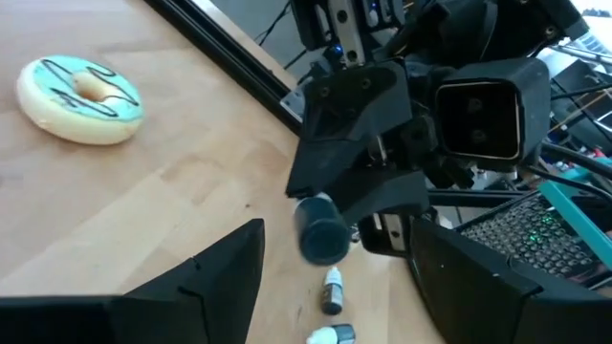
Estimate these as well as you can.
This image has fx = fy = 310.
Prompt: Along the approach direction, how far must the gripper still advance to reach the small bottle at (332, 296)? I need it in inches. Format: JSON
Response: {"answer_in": 5.3}

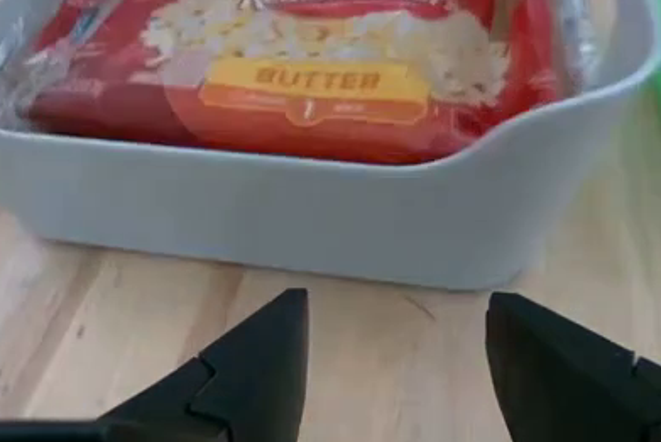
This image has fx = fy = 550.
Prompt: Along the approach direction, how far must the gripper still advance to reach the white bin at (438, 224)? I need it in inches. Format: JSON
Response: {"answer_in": 1.0}

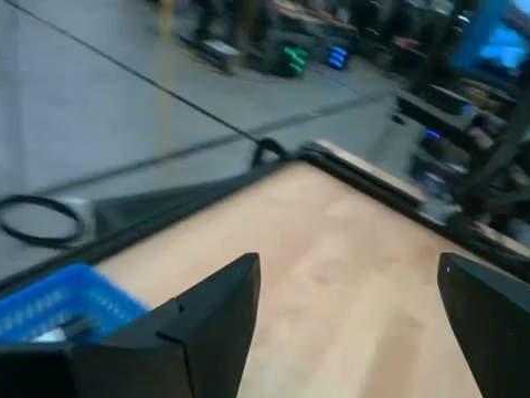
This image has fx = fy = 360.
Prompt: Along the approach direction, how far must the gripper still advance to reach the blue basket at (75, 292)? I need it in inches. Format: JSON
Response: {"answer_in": 6.4}

